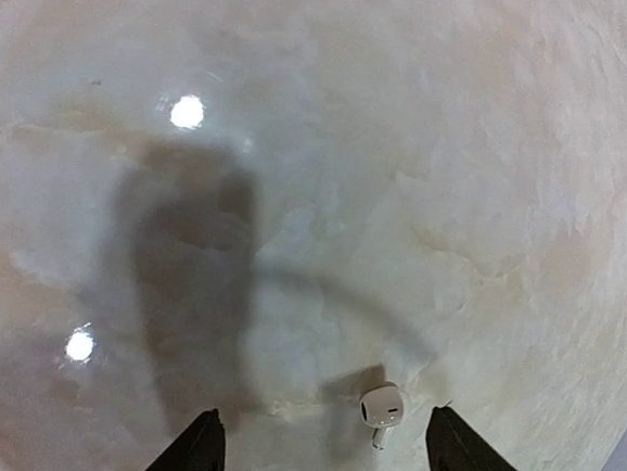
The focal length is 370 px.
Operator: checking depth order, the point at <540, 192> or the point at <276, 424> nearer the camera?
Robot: The point at <276, 424>.
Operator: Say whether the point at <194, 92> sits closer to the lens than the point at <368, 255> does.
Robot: Yes.
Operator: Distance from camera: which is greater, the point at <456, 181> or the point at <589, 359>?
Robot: The point at <589, 359>.
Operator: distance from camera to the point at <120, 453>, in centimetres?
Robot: 9.9 cm.
